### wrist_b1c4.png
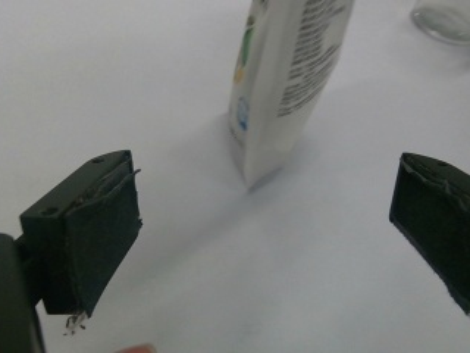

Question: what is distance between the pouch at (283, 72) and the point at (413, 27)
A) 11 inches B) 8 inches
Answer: A)

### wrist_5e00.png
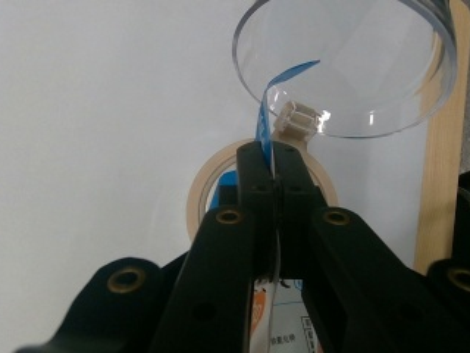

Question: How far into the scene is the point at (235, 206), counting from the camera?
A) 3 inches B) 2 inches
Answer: A)

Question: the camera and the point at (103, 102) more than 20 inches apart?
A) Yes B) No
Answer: B)

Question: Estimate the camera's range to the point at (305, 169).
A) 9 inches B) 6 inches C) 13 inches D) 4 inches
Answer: D)

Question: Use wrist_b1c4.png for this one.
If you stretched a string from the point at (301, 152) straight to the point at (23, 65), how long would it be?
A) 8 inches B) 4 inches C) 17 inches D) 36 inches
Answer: A)

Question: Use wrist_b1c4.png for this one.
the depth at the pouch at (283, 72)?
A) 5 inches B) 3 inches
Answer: A)

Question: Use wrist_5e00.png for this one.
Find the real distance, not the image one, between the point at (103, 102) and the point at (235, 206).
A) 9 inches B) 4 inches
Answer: A)

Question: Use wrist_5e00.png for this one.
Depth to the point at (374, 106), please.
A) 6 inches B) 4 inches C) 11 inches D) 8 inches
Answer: A)

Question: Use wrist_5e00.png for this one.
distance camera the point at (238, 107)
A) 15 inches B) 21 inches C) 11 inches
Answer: C)

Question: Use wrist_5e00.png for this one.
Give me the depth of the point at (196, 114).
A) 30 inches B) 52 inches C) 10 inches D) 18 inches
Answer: C)

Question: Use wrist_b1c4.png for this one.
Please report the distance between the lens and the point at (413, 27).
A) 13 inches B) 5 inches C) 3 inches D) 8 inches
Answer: A)

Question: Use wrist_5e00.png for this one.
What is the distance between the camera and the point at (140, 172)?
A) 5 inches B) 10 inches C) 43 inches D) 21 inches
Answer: B)

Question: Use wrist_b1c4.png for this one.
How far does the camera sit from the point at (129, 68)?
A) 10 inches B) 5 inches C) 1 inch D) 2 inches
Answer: A)

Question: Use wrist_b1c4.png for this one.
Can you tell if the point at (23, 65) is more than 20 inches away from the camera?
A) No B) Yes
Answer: A)

